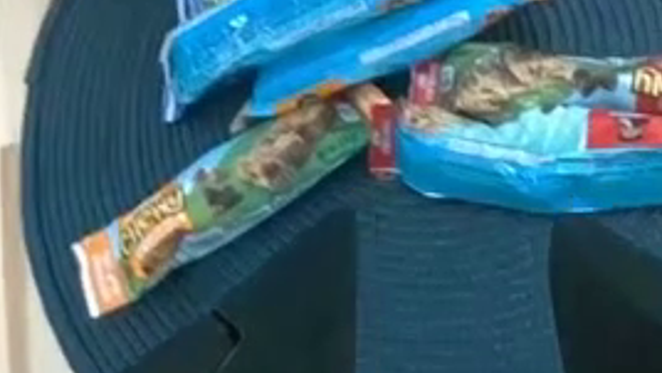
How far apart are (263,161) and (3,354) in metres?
0.14

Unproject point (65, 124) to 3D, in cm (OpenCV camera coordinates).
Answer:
(-12.1, -2.9, 37.2)

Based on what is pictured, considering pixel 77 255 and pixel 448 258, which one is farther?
pixel 77 255

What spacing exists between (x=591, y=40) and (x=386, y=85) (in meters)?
0.09

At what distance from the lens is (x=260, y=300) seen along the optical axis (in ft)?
0.26

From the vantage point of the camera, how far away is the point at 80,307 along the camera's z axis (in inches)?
13.28

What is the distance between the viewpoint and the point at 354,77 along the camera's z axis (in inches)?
12.31

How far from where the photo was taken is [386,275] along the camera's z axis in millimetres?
307

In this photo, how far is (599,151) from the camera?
275 mm

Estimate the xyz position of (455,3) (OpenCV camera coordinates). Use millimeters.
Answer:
(48, -70, 299)

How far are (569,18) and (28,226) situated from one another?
0.25 metres

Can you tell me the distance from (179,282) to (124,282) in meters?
0.02

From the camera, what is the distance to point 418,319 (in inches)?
11.73

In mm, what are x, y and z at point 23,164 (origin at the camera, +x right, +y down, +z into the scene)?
(-138, -11, 371)

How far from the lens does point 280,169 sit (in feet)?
1.02

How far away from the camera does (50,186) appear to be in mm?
363

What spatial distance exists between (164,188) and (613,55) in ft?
0.61

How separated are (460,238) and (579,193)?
0.155 ft

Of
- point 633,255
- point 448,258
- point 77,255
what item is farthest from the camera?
point 77,255

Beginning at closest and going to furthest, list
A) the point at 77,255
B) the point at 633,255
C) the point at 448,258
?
the point at 633,255, the point at 448,258, the point at 77,255

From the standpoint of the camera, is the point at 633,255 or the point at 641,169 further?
the point at 641,169

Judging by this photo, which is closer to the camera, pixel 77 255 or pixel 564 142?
pixel 564 142

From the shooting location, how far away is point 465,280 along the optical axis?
0.30 metres
